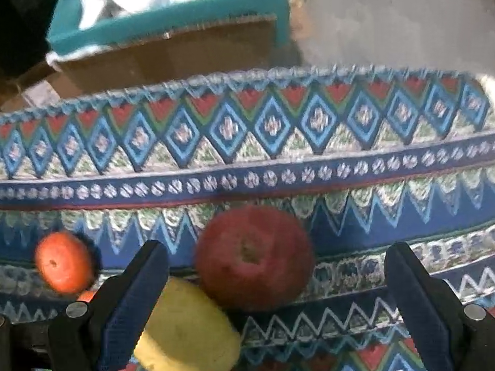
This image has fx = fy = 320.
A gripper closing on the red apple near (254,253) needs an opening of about 6.8 centimetres.
